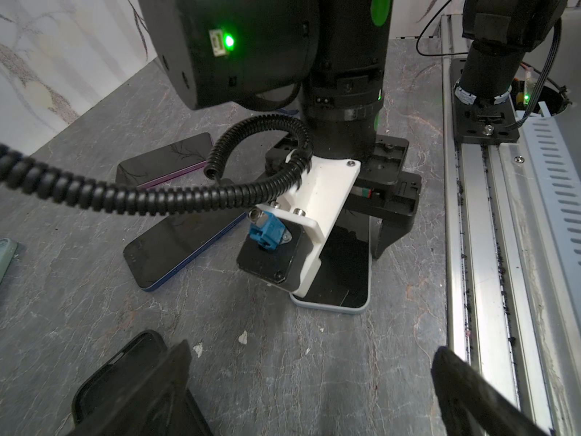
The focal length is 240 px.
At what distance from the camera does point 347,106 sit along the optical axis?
0.465 feet

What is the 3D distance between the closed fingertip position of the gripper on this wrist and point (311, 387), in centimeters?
12.3

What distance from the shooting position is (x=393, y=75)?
16.51 inches

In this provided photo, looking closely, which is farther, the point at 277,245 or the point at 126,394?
the point at 277,245

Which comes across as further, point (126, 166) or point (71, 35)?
point (71, 35)

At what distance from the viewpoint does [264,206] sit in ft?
0.448

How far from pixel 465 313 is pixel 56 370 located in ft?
1.218

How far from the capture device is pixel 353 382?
0.614 feet

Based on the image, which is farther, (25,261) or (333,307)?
(25,261)

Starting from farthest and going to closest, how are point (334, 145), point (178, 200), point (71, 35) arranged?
point (71, 35)
point (334, 145)
point (178, 200)

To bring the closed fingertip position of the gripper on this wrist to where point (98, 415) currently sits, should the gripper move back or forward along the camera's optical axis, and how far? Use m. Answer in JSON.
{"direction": "back", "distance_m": 0.030}

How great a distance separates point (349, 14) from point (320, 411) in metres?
0.235

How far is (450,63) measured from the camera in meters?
0.404

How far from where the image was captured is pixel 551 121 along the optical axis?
0.283m

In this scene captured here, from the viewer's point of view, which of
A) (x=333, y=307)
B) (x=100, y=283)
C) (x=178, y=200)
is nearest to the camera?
(x=178, y=200)

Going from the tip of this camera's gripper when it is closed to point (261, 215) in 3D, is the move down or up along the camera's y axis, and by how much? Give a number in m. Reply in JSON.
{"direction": "up", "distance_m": 0.051}

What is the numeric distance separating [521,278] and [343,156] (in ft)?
0.625

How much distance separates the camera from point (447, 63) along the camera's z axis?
0.408m

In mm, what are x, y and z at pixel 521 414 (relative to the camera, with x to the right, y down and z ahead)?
(60, 48, 58)

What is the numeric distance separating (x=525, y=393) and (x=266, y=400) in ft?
0.614

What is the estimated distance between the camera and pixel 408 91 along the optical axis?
1.261 feet

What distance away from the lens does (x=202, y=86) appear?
0.313 feet

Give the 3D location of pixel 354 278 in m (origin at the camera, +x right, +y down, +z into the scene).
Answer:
(0.062, 0.053, 0.227)

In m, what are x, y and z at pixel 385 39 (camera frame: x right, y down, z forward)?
(0.052, -0.091, 0.127)

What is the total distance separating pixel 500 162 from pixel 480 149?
2.8cm

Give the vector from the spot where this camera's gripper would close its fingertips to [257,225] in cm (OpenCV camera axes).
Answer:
(-2.4, -4.6, 3.4)

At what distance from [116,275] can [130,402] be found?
27.4 centimetres
